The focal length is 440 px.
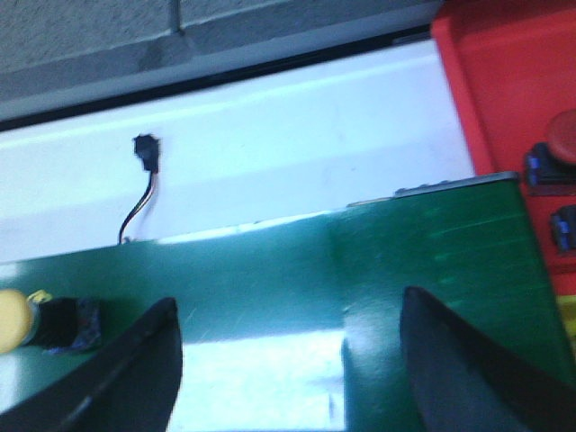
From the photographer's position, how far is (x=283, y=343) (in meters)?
0.28

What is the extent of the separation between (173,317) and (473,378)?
0.07 metres

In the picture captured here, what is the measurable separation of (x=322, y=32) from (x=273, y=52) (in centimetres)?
5.1

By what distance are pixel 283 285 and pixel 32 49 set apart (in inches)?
12.03

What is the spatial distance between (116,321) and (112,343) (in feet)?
0.81

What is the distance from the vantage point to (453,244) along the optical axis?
0.883ft

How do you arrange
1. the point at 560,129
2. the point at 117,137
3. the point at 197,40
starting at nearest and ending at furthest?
the point at 560,129, the point at 197,40, the point at 117,137

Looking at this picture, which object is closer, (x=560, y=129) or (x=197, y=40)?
(x=560, y=129)

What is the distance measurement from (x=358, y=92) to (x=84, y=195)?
0.928 feet

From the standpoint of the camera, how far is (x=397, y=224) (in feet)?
0.92

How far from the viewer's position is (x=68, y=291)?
327 mm

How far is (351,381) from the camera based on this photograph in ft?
0.86

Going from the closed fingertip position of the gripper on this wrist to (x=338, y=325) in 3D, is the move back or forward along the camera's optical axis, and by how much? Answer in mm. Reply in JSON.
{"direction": "forward", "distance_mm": 156}

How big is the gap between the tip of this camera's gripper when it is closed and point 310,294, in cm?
16.8

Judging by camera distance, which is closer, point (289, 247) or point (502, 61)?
point (289, 247)

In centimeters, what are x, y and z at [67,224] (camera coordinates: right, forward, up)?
(-21.6, 42.9, -1.7)

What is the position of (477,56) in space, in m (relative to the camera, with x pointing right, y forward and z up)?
(0.158, 0.377, 0.127)

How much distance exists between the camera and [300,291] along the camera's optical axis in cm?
28.5

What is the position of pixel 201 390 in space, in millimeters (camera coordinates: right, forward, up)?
(-57, 282, -117)

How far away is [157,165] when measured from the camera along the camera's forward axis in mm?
424

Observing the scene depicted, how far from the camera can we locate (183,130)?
0.43 metres

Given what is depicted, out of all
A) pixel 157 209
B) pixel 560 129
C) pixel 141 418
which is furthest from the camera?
pixel 157 209

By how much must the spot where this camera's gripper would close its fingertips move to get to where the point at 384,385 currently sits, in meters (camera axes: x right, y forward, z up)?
(0.053, 0.140, -0.072)

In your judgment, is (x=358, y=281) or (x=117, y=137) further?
(x=117, y=137)

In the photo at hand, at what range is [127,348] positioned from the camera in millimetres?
86

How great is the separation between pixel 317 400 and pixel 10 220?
1.206 ft

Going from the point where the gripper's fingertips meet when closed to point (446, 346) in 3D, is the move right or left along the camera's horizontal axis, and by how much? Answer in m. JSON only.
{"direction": "right", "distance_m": 0.030}
